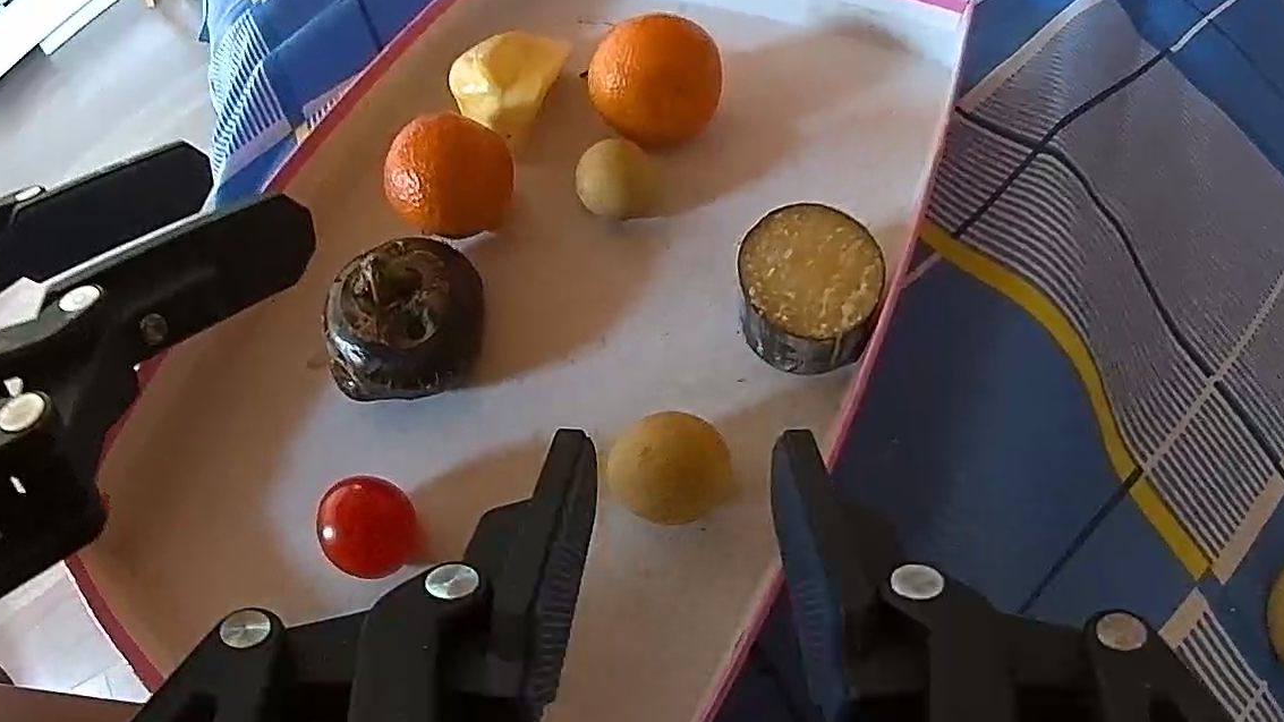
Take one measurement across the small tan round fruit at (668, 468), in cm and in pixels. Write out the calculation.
Physical span ≈ 2.6 cm
Edge pixels: (657, 412), (680, 524)
Span in the image = √((680 − 657)² + (524 − 412)²) = 114 px
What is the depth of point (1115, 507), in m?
0.15
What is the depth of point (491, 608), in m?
0.07
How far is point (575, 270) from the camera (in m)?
0.20
